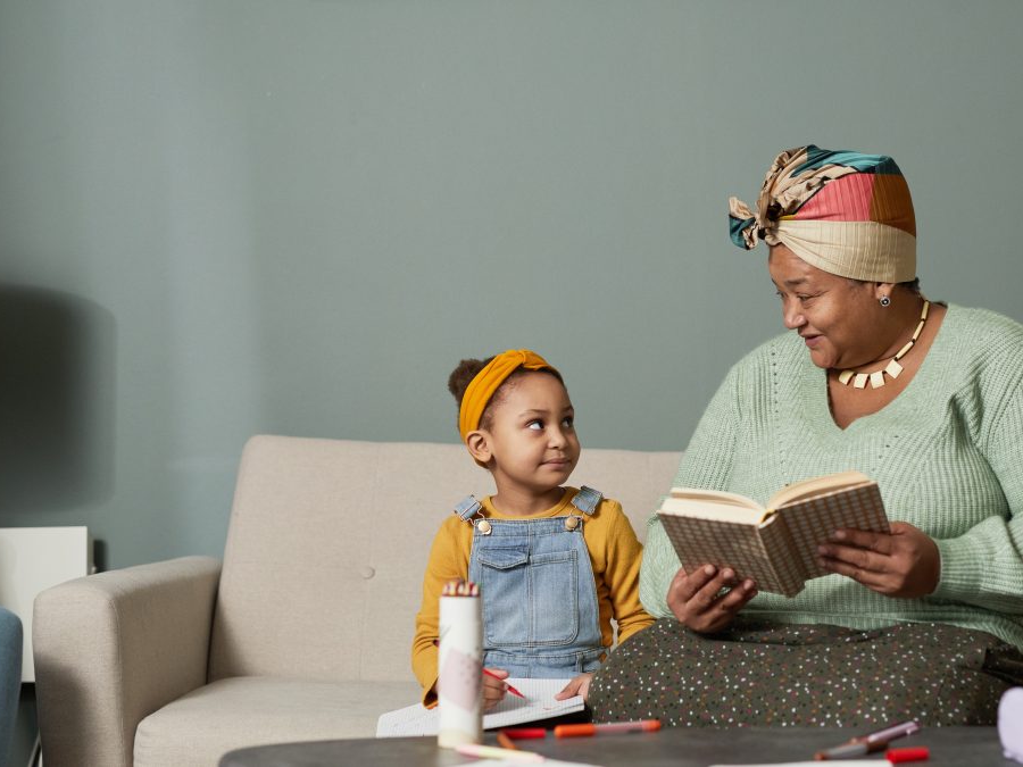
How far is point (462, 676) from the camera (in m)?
1.140
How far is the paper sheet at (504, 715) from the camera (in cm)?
173.6
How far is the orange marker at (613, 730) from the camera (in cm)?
122.8
